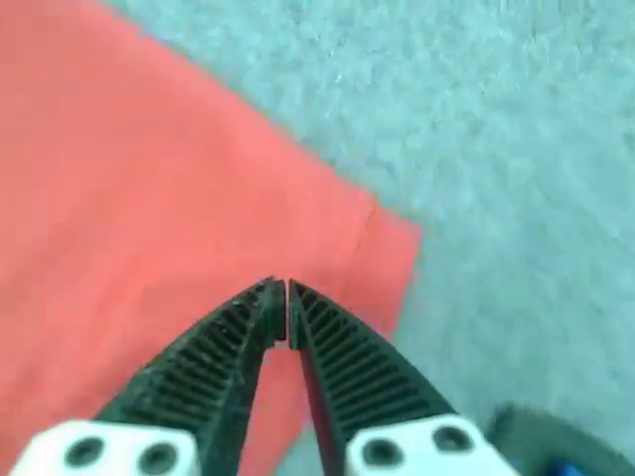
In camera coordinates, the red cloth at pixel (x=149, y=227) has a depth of 17 cm.
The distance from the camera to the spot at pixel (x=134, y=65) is 16 cm.
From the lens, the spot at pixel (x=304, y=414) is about 18 cm away.
